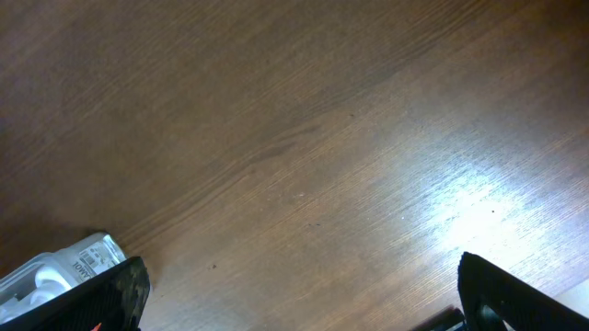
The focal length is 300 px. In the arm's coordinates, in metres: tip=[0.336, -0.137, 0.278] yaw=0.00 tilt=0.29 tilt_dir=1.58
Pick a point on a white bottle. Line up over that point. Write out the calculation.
White bottle: at (58, 270)
Spot straight below the gripper: (293, 159)
Gap right in the image ≈ -0.241 m
Gap up in the image ≈ -0.104 m
Image right, in the arm's axes = (cos(yaw), sin(yaw)) = (cos(0.00), sin(0.00)) = (1.000, 0.000)
Image up, in the arm's axes = (-sin(yaw), cos(yaw)) = (0.000, 1.000)
Move = gap right · image right + gap up · image up = -0.241 · (1.000, 0.000) + (-0.104) · (0.000, 1.000) = (-0.241, -0.104) m
Target = tip + move = (0.336, -0.137) + (-0.241, -0.104) = (0.095, -0.241) m
Length of the move = √((-0.241)² + (-0.104)²) = 0.262 m
Already lined up (within 0.02 m)? 0.262 ≥ 0.02, so no
